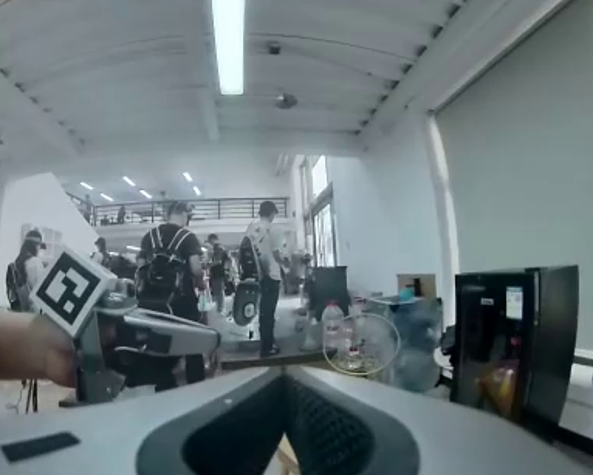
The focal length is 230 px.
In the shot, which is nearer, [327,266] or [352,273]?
[327,266]

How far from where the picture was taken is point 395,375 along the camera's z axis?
162.3cm

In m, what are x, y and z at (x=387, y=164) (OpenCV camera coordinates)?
(1.094, -0.877, 2.659)

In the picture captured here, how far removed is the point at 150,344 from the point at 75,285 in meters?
0.09

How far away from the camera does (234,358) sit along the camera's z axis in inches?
88.43

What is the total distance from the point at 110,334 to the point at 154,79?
8.189 feet

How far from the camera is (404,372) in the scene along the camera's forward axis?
164.1 centimetres

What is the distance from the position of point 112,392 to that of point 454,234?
94.26 inches

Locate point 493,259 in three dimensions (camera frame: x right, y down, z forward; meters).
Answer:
(1.556, 0.151, 1.538)

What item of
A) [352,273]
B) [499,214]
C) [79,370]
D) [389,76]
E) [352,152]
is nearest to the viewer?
[79,370]

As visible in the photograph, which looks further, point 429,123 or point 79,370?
point 429,123

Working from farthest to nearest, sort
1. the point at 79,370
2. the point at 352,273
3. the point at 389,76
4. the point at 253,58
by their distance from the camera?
the point at 352,273
the point at 389,76
the point at 253,58
the point at 79,370

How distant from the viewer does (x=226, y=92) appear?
1.72m

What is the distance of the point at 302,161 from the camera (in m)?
5.20

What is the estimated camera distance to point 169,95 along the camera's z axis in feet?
6.48

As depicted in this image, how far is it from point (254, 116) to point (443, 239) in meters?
2.42

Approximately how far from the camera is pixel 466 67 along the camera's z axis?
1.48 meters

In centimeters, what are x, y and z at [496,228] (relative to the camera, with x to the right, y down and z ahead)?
(156.2, -9.1, 152.0)

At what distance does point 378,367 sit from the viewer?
5.948 ft

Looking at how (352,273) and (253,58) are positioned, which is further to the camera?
(352,273)

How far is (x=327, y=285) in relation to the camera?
10.105ft

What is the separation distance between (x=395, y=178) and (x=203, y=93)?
2180 mm

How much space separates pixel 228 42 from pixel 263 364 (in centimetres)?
276.2
